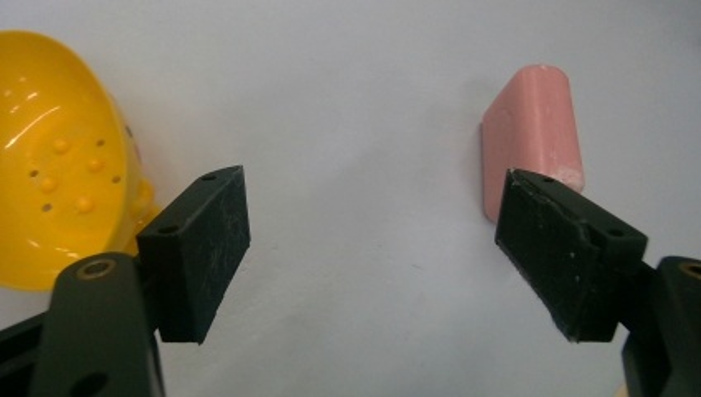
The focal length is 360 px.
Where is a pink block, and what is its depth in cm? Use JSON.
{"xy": [529, 131], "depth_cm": 17.7}
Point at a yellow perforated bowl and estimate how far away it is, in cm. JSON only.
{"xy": [58, 156], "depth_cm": 17.5}
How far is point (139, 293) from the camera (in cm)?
6.3
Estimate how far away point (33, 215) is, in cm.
16.2
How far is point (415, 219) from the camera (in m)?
0.206
